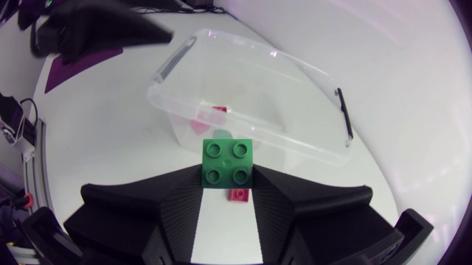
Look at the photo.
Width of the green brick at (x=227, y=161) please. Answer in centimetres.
3.1 centimetres
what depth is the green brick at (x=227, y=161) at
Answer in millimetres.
103 millimetres
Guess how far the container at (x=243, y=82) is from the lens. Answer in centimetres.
33.7 centimetres
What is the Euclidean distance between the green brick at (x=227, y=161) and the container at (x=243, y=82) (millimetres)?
260 millimetres
